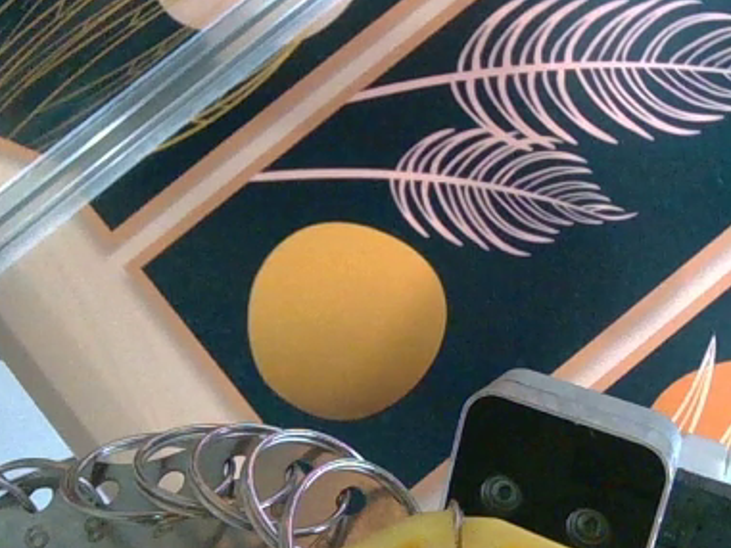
Operator: Camera distance of the surface at (561, 445)? Report lengths in cm. No need to be exact. Answer in JSON.
Robot: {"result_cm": 15}
Operator: How far would I have to move to get from the surface at (561, 445) to the surface at (133, 184) in a straight line? Report lengths in cm. No need to be exact. Answer in JSON.
Robot: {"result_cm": 63}
Operator: Estimate the distance from the camera to the surface at (135, 234). Report lengths in cm. No need to be exact. Answer in JSON.
Robot: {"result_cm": 71}
Operator: Tell me the distance between the camera and the surface at (133, 184). Report lengths in cm. No need to be exact. Answer in JSON.
Robot: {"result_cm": 72}
Operator: Is the surface at (282, 202) less than 38 centimeters away from where the picture was taken? Answer in JSON.
Robot: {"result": false}
